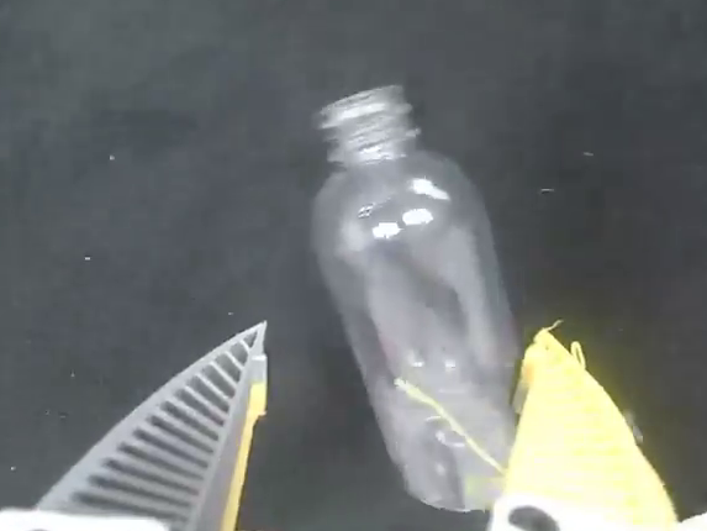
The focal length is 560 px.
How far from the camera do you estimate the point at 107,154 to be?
0.149 meters

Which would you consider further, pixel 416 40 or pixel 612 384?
pixel 612 384

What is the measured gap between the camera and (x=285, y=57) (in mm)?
143

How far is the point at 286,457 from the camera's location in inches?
7.34

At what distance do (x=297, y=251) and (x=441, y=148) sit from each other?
49mm

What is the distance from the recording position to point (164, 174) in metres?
0.151

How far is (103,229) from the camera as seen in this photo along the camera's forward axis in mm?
155

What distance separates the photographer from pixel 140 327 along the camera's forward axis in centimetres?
16.7

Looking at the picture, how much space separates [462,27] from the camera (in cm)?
14.3

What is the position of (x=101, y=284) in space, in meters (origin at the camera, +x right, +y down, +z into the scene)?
(-0.073, 0.006, 0.161)

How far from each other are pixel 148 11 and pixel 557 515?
0.454 feet

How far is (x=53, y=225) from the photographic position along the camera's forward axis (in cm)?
15.4

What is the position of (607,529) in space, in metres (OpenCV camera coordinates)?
(0.033, 0.034, 0.074)

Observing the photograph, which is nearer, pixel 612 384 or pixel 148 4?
pixel 148 4

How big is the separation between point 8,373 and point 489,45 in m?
0.169

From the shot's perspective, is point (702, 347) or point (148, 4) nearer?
point (148, 4)

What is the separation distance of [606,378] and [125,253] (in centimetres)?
15.2

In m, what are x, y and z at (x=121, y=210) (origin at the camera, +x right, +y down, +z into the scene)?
(-0.065, -0.015, 0.154)

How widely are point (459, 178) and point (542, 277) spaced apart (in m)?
0.045

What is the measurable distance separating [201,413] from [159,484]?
0.055 feet

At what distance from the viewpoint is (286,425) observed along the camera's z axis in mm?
182
